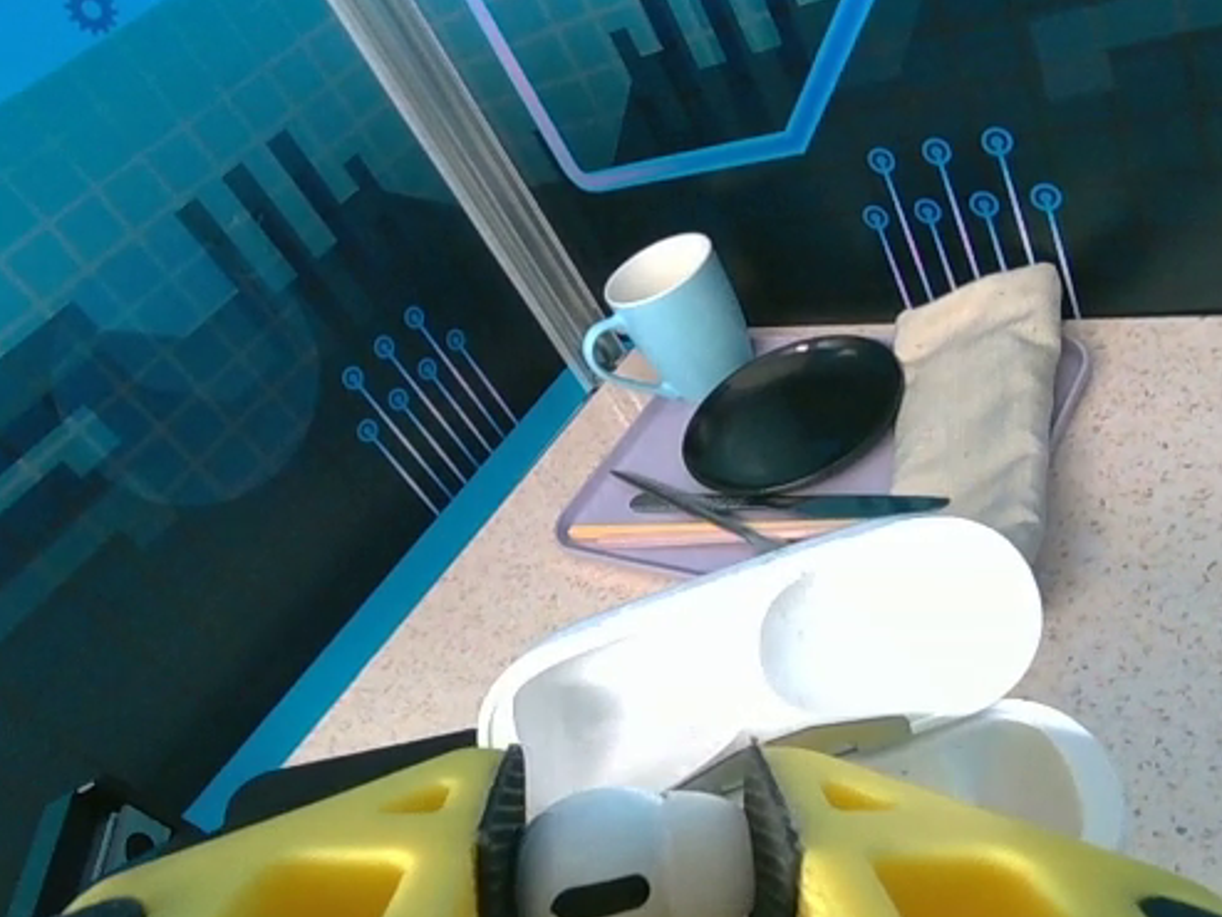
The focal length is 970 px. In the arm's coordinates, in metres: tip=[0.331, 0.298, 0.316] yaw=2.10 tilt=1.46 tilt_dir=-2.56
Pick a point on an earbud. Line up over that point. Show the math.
Earbud: at (630, 873)
Going straight down, the gripper lands at: (635, 799)
Error right in the picture ≈ 0.002 m
Error up in the picture ≈ -0.010 m
Picture right, in the arm's axes = (cos(yaw), sin(yaw)) = (cos(2.10), sin(2.10)) = (-0.505, 0.863)
Picture up, in the arm's axes = (-sin(yaw), cos(yaw)) = (-0.863, -0.505)
Move = error right × picture right + error up × picture up = 0.002 × (-0.505, 0.863) + (-0.010) × (-0.863, -0.505) = (0.008, 0.007) m
Target = tip + move = (0.331, 0.298) + (0.008, 0.007) = (0.339, 0.305) m
Length of the move = √(0.008² + 0.007²) = 0.011 m
Already lined up (within 0.02 m)? 0.011 < 0.02, so yes
